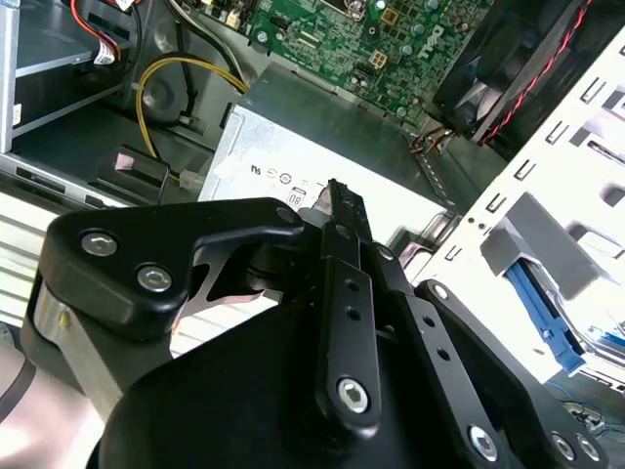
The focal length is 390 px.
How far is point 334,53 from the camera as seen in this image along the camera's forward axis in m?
0.312

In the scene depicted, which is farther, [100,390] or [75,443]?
[75,443]

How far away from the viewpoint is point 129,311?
67 mm

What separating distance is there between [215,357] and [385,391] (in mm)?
33

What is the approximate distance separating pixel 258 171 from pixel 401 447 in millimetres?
174

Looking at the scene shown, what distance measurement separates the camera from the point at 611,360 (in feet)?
0.967

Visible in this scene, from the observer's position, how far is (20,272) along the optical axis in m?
0.251

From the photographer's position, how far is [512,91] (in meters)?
0.186

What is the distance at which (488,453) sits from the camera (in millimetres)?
61

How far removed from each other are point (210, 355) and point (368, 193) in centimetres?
16.8

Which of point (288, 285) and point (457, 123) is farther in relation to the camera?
point (457, 123)

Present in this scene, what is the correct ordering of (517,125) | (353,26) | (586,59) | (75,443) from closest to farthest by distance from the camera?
(586,59), (517,125), (353,26), (75,443)

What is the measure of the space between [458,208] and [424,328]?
0.161 meters

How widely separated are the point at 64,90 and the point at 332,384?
0.278 metres

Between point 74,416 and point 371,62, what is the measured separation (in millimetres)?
454

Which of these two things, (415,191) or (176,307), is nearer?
(176,307)

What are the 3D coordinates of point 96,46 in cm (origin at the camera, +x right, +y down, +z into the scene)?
(-14.9, -12.9, 26.5)

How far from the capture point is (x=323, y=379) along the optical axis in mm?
62

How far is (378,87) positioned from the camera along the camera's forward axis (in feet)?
1.063

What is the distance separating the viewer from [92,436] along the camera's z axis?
41.0 centimetres

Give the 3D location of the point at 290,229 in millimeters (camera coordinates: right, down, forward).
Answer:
(-6, -1, 109)

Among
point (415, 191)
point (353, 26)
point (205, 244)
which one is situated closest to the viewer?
point (205, 244)

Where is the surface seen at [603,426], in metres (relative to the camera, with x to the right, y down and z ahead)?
(1.465, 0.976, 1.922)
